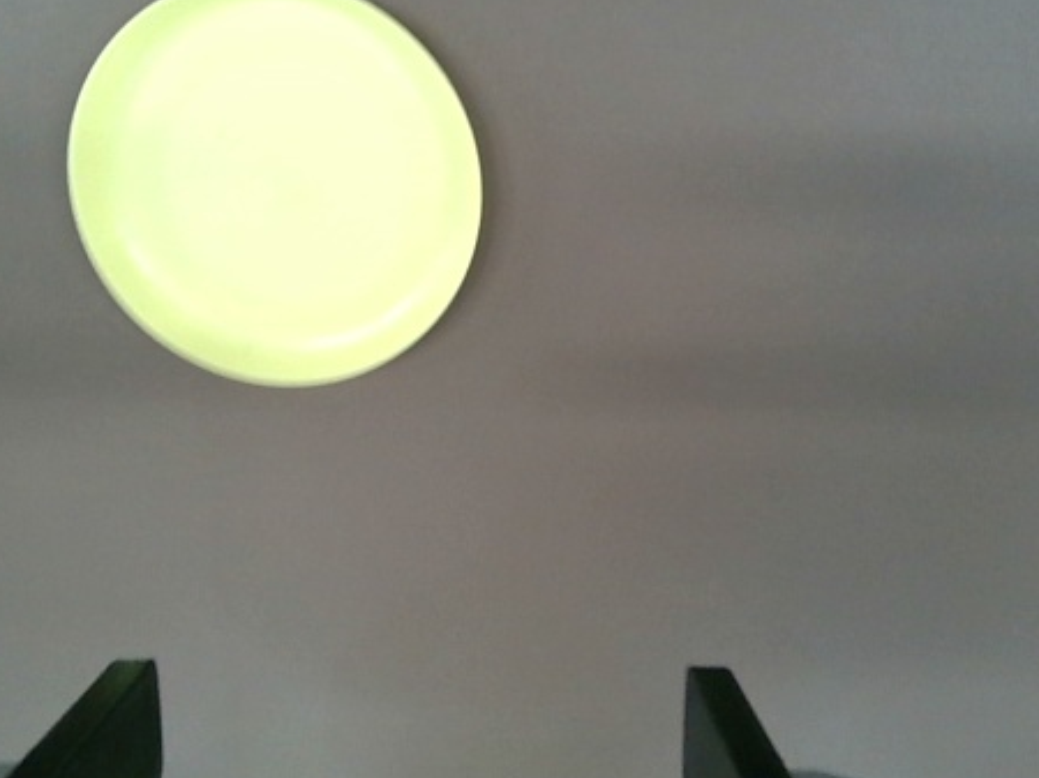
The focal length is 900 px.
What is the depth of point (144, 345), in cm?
44.7
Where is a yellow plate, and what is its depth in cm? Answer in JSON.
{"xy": [278, 162], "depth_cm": 41.0}
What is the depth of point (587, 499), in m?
0.479
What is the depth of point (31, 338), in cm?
44.5
